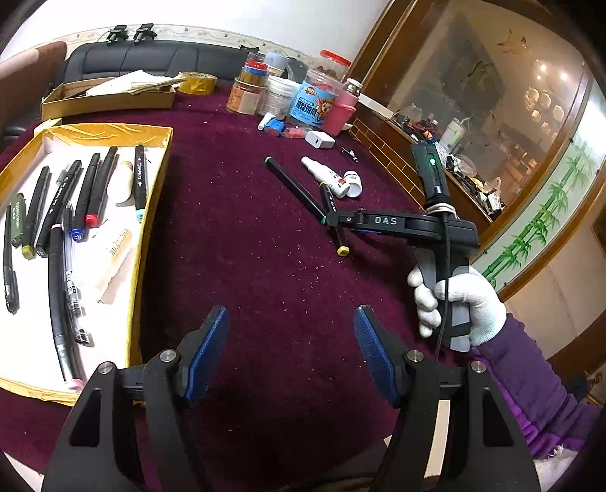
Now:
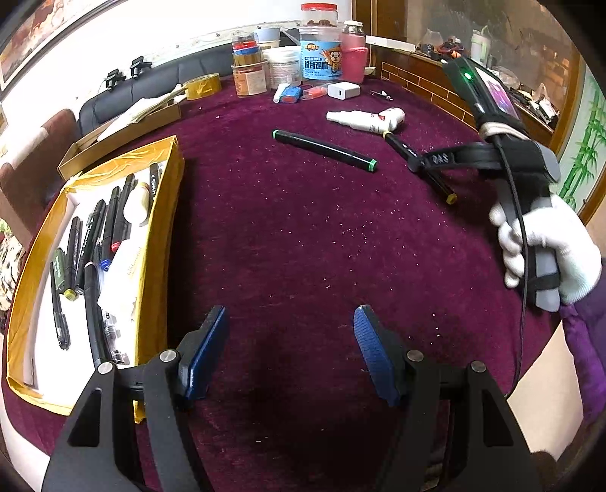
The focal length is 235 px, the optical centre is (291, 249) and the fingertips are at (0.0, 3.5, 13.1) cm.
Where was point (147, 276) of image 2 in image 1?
[139, 264]
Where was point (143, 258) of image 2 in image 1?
[138, 244]
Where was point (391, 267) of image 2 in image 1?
[334, 305]
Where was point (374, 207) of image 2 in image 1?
[326, 254]
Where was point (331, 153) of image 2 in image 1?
[301, 197]
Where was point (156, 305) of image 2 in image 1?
[139, 295]
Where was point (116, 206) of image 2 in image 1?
[94, 173]
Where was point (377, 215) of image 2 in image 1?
[327, 262]
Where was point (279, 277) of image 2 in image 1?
[247, 293]
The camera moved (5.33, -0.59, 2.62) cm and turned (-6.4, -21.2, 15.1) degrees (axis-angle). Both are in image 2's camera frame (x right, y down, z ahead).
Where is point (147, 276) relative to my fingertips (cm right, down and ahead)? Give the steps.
In image 1: (139, 264)
Lens distortion: noticeable, but triangulation still works here
Corrected for the turn = (139, 264) rotated by (6.4, 21.2, -15.1) degrees = (247, 260)
Parallax in x = 247 - 147 = 100 px
Pixels from centre = 247 - 291 = -44 px
Depth = (focal length * move right - pixels from centre * move ahead) / parallax = (235 * 5.33 - (-44) * 2.62) / 100 = (1252.55 - (-115.28)) / 100 = 1367.83 / 100 = 13.7 cm
Right of the camera: about -9.9 cm
Down from the camera: about 1.8 cm
Offset = (right, down, depth) - fingertips = (-9.9, 1.8, 13.7) - (0.0, 3.5, 13.1) = (-9.9, -1.7, 0.6) cm
Between the fingers? no
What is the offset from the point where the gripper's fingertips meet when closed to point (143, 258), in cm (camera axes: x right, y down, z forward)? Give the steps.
In image 1: (138, 244)
Lens distortion: noticeable, but triangulation still works here
Corrected for the turn = (138, 244) rotated by (6.4, 21.2, -15.1) degrees = (241, 244)
Parallax in x = 241 - 143 = 98 px
Pixels from centre = 241 - 291 = -50 px
Depth = (focal length * move right - pixels from centre * move ahead) / parallax = (235 * 5.33 - (-50) * 2.62) / 98 = (1252.55 - (-131)) / 98 = 1383.55 / 98 = 14.1 cm
Right of the camera: about -10.4 cm
Down from the camera: about 0.6 cm
Offset = (right, down, depth) - fingertips = (-10.4, 0.6, 14.1) - (0.0, 3.5, 13.1) = (-10.4, -2.9, 1.0) cm
Between the fingers? no
